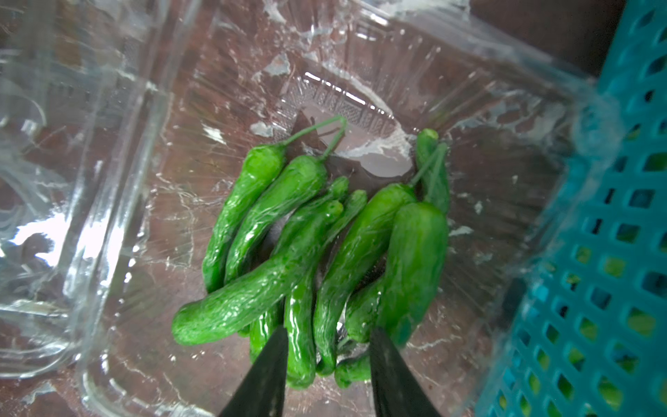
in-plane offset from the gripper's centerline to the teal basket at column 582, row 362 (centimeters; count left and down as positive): [-10.4, 0.8]
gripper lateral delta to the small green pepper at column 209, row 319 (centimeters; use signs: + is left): 5.5
